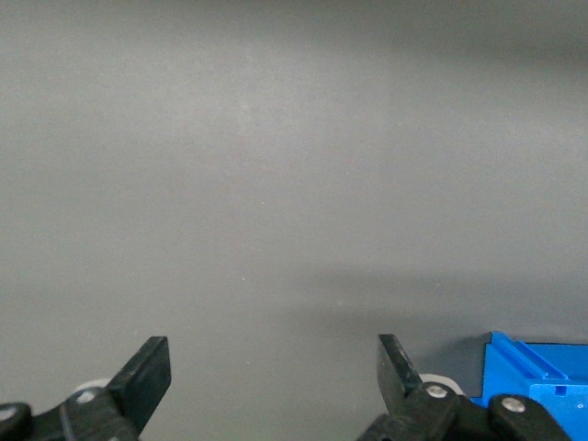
the spot at (410, 331) range from camera: 22.5 inches
the spot at (148, 72) camera distance: 21.1 inches
Euclidean distance the spot at (110, 229) to the spot at (401, 277): 18.5 inches
camera-to-spot at (364, 226) distance: 21.8 inches
estimated depth of the spot at (448, 305): 22.2 inches
the spot at (110, 229) depth value: 22.5 inches
